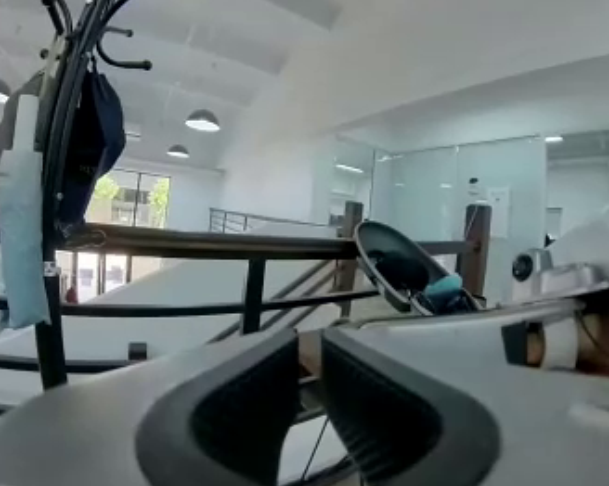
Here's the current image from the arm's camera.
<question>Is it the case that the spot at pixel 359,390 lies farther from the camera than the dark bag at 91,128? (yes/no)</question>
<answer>no</answer>
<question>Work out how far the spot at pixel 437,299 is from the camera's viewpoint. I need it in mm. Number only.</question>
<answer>861</answer>
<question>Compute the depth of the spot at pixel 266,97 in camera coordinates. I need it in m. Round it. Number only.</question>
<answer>4.41</answer>
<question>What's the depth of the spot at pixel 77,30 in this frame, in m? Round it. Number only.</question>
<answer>0.31</answer>
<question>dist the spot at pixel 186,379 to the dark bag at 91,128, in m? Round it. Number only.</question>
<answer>0.50</answer>
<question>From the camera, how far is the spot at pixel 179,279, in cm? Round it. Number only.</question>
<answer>202</answer>
